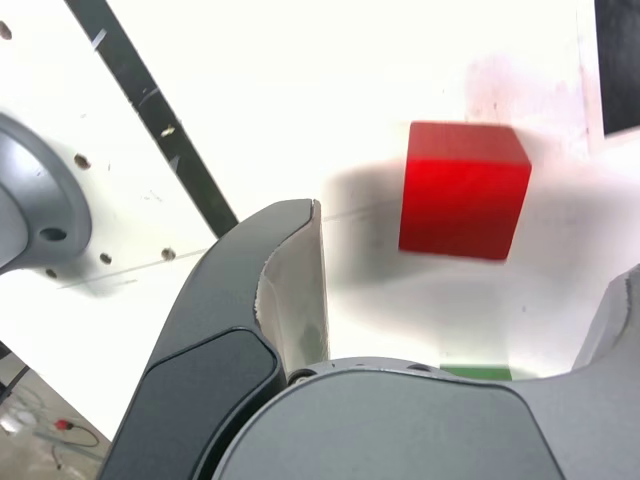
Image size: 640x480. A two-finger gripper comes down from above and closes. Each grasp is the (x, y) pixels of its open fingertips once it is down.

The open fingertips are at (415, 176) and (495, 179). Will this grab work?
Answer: No

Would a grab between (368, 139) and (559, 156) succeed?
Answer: Yes

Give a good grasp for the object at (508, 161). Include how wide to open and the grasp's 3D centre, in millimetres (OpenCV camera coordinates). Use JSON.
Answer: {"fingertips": [[379, 172], [534, 183]], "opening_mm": 62, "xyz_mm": [57, -26, 162]}

